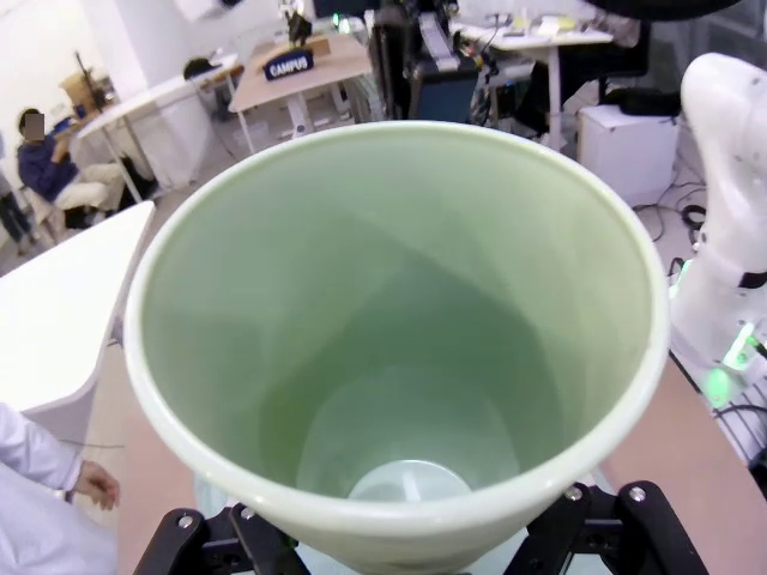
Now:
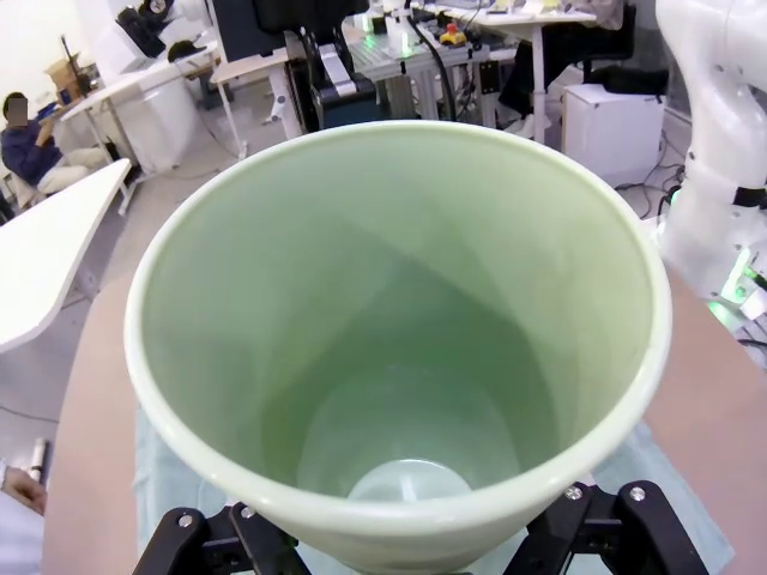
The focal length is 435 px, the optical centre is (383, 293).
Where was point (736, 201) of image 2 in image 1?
[742, 284]
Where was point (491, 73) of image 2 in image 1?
[508, 98]
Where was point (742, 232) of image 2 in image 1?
[746, 310]
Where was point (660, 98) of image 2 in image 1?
[675, 120]
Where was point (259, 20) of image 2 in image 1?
hidden
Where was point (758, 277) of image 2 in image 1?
[759, 345]
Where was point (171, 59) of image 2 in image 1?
[187, 76]
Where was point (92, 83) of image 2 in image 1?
[107, 97]
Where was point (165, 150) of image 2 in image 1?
[182, 165]
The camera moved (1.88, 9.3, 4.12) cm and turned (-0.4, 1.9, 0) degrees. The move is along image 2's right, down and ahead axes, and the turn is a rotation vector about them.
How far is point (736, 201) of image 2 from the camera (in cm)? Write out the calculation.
In image 1: (742, 284)
Lens distortion: too large to triangulate
Estimated depth ~ 37.5 cm
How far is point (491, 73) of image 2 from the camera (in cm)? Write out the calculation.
In image 1: (508, 98)
Lens distortion: too large to triangulate
Estimated depth ~ 167.9 cm
